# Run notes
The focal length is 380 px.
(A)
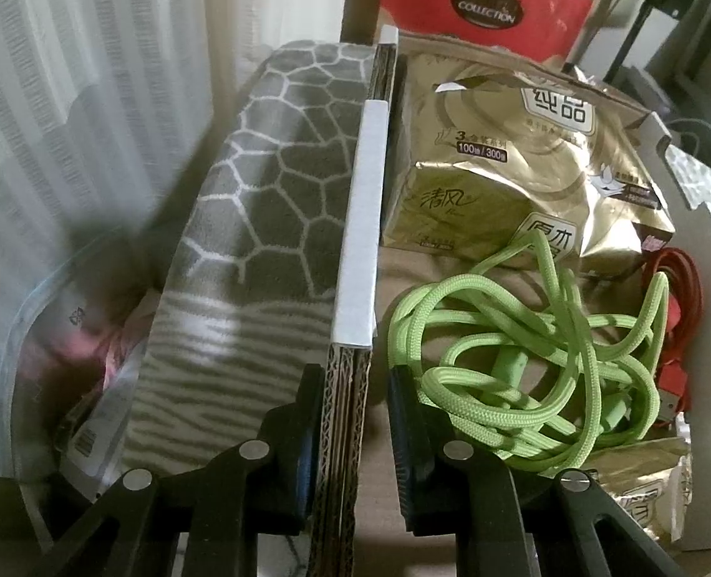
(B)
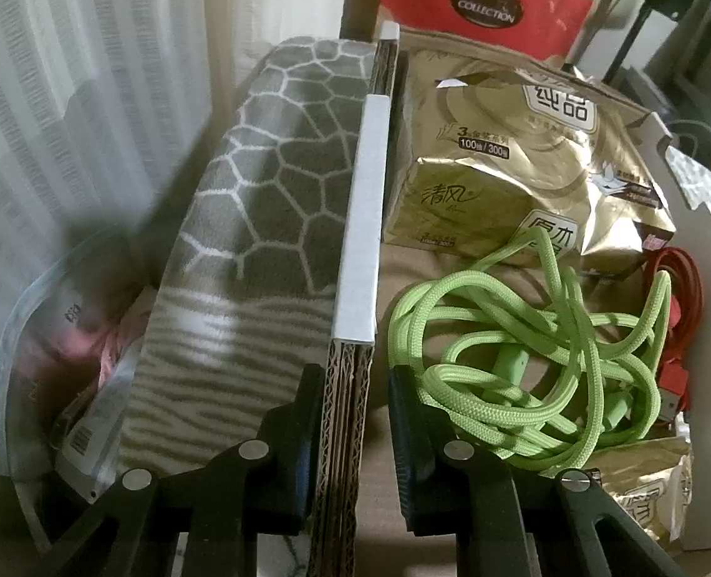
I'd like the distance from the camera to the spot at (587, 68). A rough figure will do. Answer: 857 millimetres
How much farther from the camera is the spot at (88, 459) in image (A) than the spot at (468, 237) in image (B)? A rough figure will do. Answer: 159 millimetres
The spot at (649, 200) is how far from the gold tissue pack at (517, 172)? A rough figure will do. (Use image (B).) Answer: 73 millimetres
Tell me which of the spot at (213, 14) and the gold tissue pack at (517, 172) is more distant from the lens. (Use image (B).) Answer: the spot at (213, 14)
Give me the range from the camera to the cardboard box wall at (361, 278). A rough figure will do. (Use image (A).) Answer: 90 millimetres
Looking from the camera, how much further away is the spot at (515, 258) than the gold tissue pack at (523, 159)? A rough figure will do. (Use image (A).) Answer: 31 millimetres
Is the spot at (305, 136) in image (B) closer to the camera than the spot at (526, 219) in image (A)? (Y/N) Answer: N
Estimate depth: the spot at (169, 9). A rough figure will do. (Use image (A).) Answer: 213 millimetres
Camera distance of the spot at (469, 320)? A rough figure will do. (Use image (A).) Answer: 142 millimetres
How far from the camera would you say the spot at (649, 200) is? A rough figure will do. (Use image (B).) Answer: 132 millimetres
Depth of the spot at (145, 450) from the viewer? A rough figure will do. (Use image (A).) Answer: 118 millimetres
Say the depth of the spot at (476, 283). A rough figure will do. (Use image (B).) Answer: 134 millimetres
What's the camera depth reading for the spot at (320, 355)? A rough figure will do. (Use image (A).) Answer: 144 millimetres
